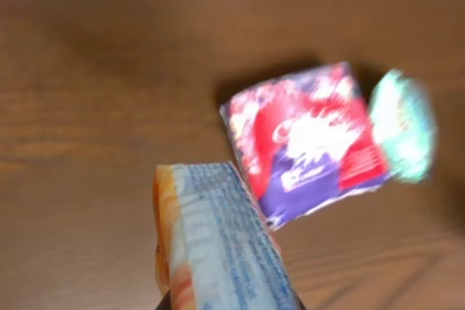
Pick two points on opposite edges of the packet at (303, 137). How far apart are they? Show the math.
True size: about 12.2 cm
Edge pixels: (280, 78), (329, 203)
Apparent size = sqrt((329 - 280)^2 + (203 - 78)^2) = 134 px
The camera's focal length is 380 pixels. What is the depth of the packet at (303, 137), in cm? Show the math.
Depth = focal length * true size / apparent size = 380 * 12.2 / 134 = 34.6 cm
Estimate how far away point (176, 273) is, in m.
0.073
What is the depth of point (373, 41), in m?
0.439
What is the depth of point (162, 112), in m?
0.369
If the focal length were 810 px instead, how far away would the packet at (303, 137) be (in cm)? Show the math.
Depth = focal length * true size / apparent size = 810 * 12.2 / 134 = 73.7 cm
